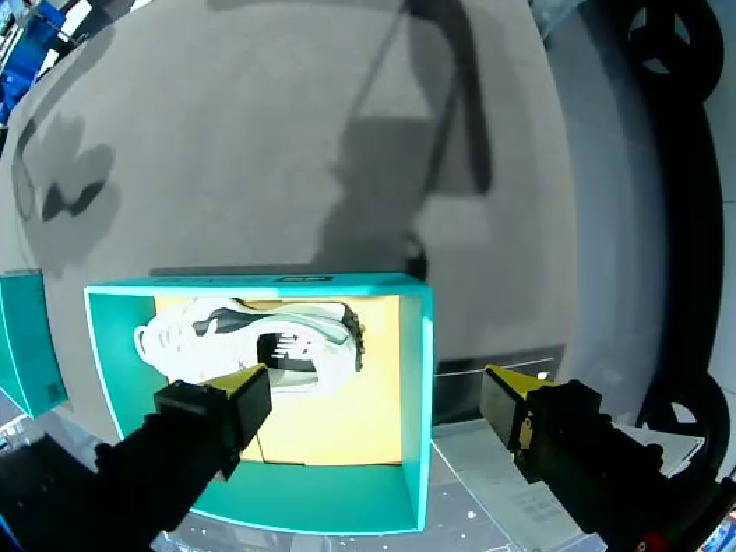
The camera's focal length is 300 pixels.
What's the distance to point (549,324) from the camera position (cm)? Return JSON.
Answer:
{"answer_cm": 37.5}
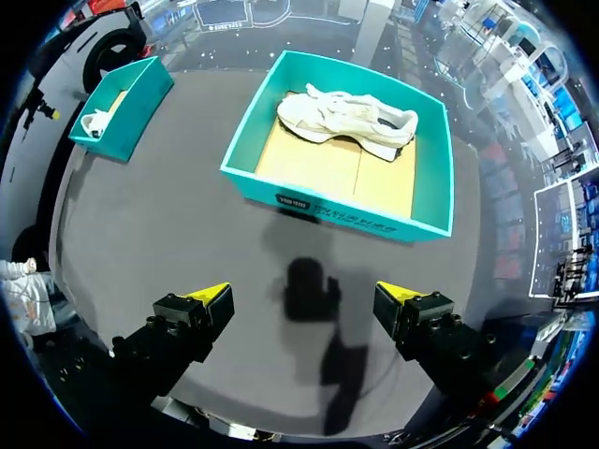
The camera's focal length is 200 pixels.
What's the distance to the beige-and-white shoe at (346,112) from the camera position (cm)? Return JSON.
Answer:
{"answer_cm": 32.1}
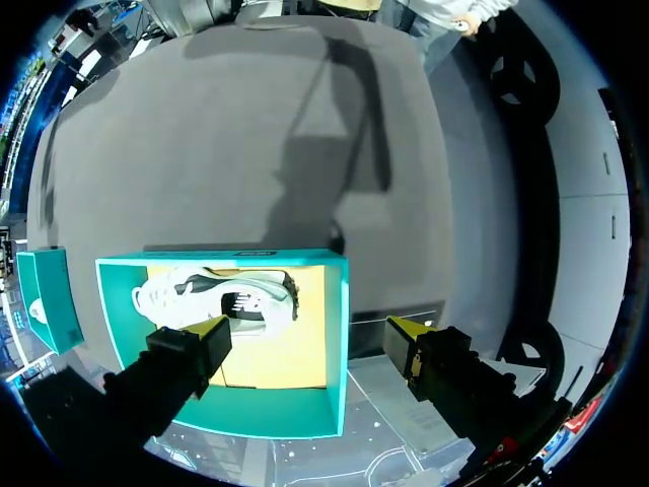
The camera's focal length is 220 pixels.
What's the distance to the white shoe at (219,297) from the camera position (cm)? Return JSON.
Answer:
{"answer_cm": 25.1}
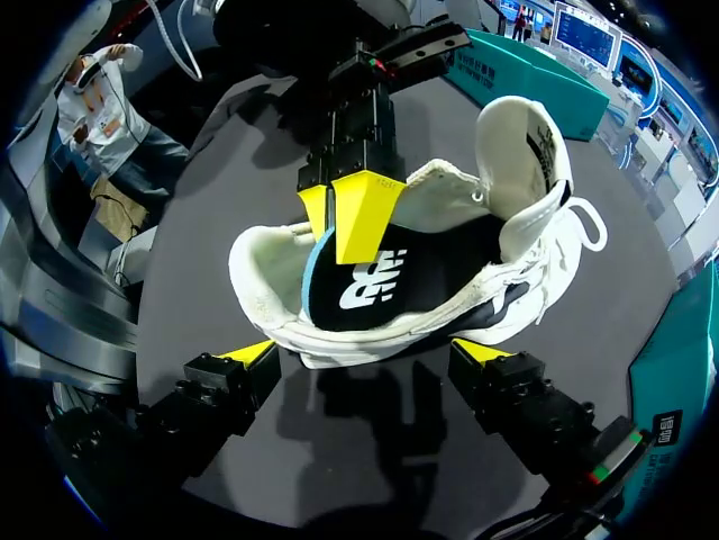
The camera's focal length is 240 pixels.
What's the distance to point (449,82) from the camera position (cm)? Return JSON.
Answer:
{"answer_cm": 42.5}
